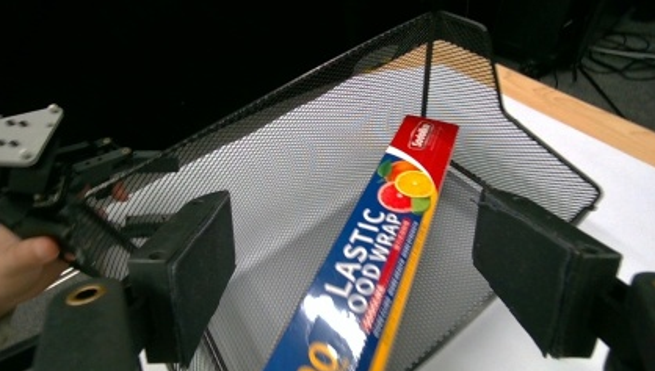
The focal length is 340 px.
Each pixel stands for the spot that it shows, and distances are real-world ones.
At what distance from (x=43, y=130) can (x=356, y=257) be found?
0.260 metres

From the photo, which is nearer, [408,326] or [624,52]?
[408,326]

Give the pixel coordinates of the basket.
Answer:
[307,146]

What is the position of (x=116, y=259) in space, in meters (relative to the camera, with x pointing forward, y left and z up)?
(0.268, 0.167, -0.059)

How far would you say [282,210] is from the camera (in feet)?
1.207

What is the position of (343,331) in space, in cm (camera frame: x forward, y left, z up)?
(18.2, -0.9, -7.8)

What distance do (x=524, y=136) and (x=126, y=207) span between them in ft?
1.127

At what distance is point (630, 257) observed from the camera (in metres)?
0.291

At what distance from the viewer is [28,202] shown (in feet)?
0.844

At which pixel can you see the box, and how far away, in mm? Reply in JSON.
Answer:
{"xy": [386, 257], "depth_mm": 208}

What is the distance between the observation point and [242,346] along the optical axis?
0.282 metres

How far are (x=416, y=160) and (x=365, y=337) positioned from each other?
0.142 m

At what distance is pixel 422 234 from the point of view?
220mm

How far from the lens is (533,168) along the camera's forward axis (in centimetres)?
29.7

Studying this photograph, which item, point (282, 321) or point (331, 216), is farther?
point (331, 216)

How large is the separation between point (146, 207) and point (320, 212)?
165mm

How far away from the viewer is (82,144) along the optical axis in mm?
309

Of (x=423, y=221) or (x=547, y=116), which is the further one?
(x=547, y=116)

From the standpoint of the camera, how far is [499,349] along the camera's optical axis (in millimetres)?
259
